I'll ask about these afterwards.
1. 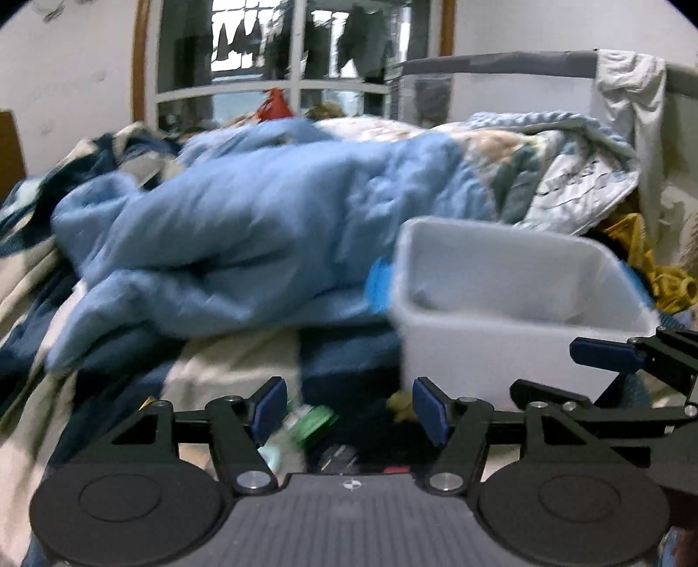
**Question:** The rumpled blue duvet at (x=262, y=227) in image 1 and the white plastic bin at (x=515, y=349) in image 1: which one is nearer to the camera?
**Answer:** white plastic bin

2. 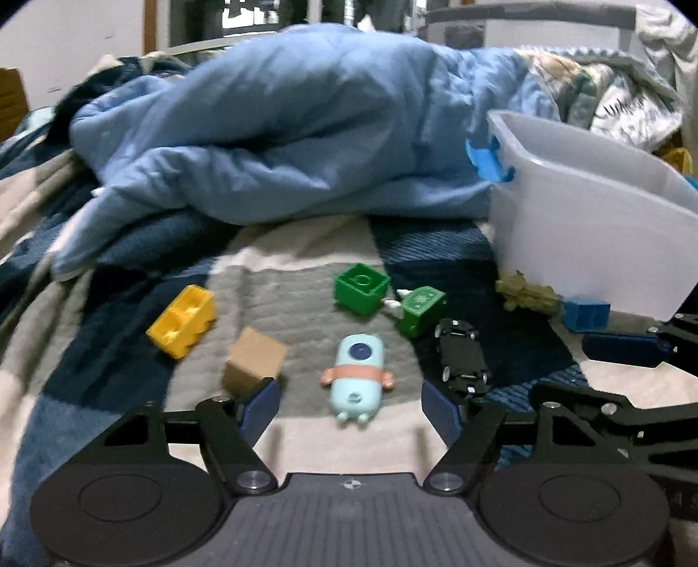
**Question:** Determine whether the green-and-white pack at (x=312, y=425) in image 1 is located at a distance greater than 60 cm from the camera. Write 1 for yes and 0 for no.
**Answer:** 0

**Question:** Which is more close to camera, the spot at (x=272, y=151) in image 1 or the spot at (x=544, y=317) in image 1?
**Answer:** spot at (x=272, y=151) in image 1

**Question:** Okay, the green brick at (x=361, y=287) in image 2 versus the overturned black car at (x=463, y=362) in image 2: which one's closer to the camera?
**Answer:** overturned black car

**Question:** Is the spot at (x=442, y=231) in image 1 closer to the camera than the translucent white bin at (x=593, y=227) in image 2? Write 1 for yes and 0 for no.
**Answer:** 0

